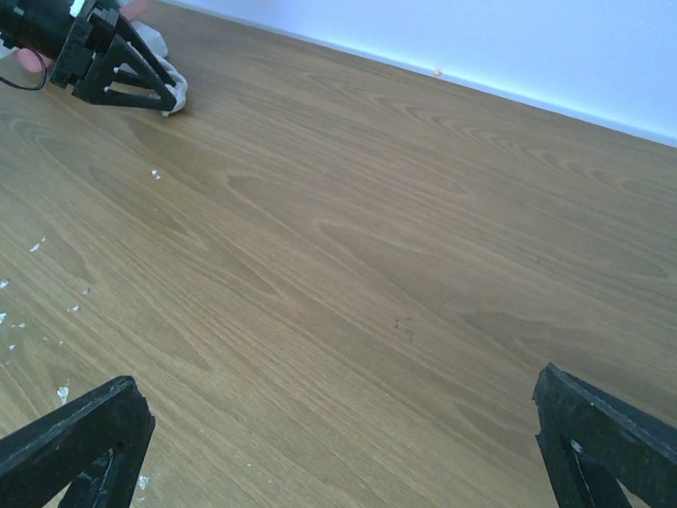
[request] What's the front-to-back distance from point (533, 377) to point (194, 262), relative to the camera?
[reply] Roughly 3.2 in.
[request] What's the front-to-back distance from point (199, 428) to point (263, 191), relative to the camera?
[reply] Roughly 4.5 in.
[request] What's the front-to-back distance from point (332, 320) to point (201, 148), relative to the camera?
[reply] Roughly 4.9 in.
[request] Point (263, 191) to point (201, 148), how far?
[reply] Somewhere around 3.9 in.
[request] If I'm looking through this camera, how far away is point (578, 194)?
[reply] Point (578, 194) sits about 13.2 in away.
